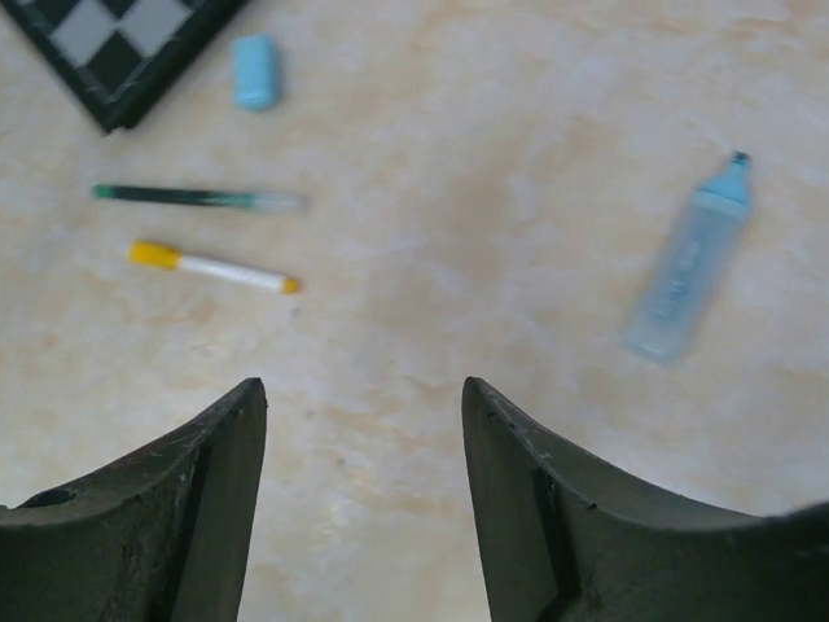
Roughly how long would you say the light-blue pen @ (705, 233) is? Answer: close to 10.0 cm
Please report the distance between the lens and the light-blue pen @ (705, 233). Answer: Depth: 24.5 cm.
